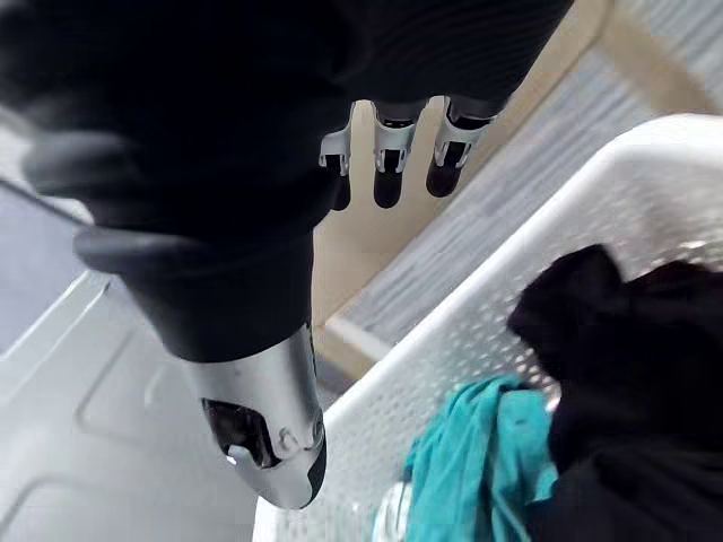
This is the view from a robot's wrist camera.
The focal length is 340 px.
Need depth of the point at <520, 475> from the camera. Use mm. The depth at the point at <520, 475> is 193 millimeters.
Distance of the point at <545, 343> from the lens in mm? The distance between the camera and the point at <545, 343> comes out to 204 millimeters.
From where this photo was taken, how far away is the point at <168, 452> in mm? From the viewpoint of this photo, the point at <168, 452> is 351 millimeters away.
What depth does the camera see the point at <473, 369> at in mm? From the look of it, the point at <473, 369> is 230 millimeters from the camera.
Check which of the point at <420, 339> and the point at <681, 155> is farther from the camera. Out of the point at <420, 339> and the point at <681, 155>, the one further from the camera is the point at <420, 339>.
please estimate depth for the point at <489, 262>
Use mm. From the viewpoint of this photo, the point at <489, 262> is 208 millimeters away.
